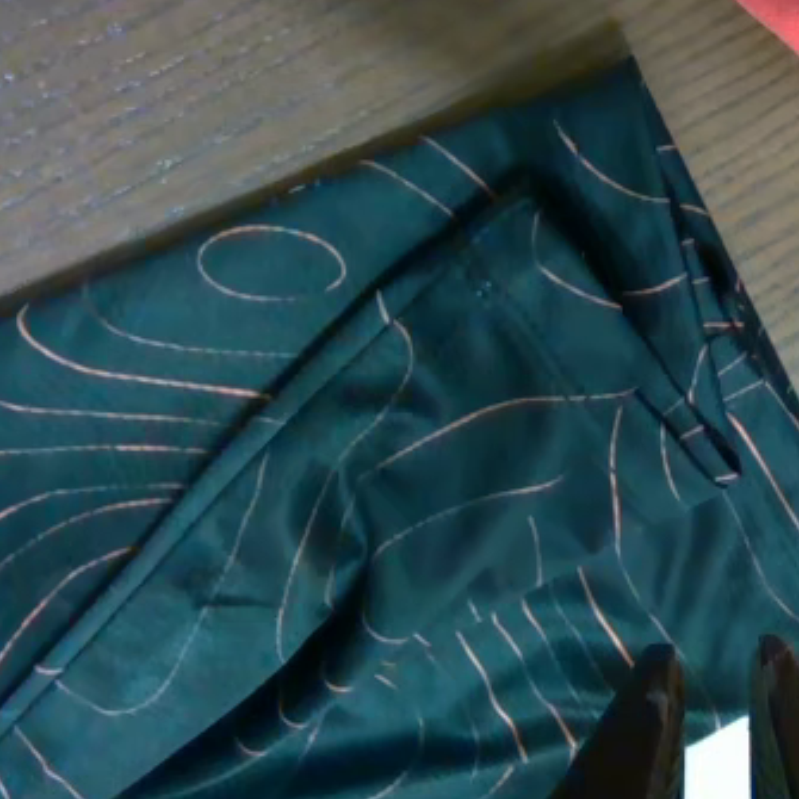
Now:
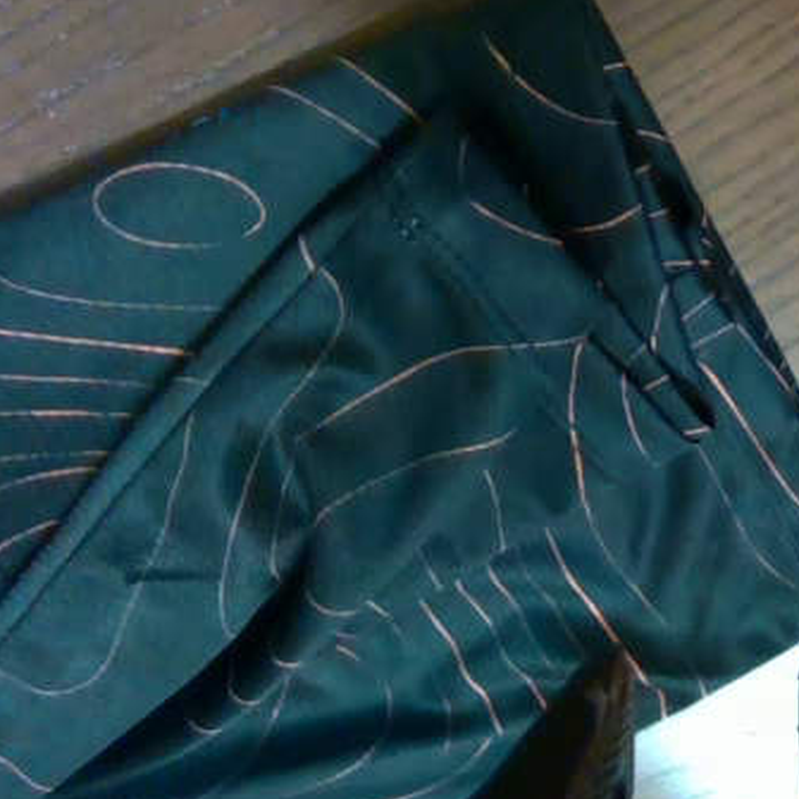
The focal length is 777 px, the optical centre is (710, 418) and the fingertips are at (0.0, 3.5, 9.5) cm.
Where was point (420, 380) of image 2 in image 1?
[481, 425]
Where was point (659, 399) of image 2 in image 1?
[693, 447]
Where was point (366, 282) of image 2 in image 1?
[437, 336]
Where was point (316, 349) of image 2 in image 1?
[386, 394]
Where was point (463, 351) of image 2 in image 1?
[524, 401]
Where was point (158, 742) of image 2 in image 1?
[200, 766]
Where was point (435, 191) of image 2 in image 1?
[509, 258]
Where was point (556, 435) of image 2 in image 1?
[598, 478]
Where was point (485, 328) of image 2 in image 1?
[546, 380]
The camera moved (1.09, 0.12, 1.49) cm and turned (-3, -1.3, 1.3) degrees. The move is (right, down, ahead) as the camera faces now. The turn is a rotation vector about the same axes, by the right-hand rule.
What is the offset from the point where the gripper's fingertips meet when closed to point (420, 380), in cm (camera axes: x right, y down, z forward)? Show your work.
Same point in image 1: (481, 425)
Lens distortion: small
Corrected for the turn = (481, 425) rotated by (3, 1.3, -1.3) degrees = (500, 389)
Disparity in x = 500 - 420 = 80 px
Pixels from centre = 500 - 710 = -210 px
Depth = (focal length * move right - pixels from centre * move ahead) / disparity = (777 * 1.09 - (-210) * 1.49) / 80 = (846.93 - (-312.9)) / 80 = 1159.83 / 80 = 14.5 cm
Right of the camera = (x - centre x) * depth / focal length = (420 - 710) * 14.5 / 777 = -5.4 cm
Down from the camera = (y - centre y) * depth / focal length = (380 - 418) * 14.5 / 777 = -0.7 cm
From the fingertips = (right, down, depth) - fingertips = (-5.4, -0.7, 14.5) - (0.0, 3.5, 9.5) = (-5.4, -4.2, 5.0) cm
Would closing now pinch that exact spot? no
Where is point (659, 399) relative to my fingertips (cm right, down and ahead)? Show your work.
Same point in image 1: (693, 447)
Lens distortion: small
Corrected for the turn = (693, 447) rotated by (3, 1.3, -1.3) degrees = (711, 406)
Disparity in x = 711 - 659 = 52 px
Pixels from centre = 711 - 710 = 1 px
Depth = (focal length * move right - pixels from centre * move ahead) / disparity = (777 * 1.09 - 1 * 1.49) / 52 = (846.93 - 1.49) / 52 = 845.44 / 52 = 16.3 cm
Right of the camera = (x - centre x) * depth / focal length = (659 - 710) * 16.3 / 777 = -1.1 cm
Down from the camera = (y - centre y) * depth / focal length = (399 - 418) * 16.3 / 777 = -0.4 cm
From the fingertips = (right, down, depth) - fingertips = (-1.1, -0.4, 16.3) - (0.0, 3.5, 9.5) = (-1.1, -3.9, 6.8) cm
Would closing now pinch that exact spot? no
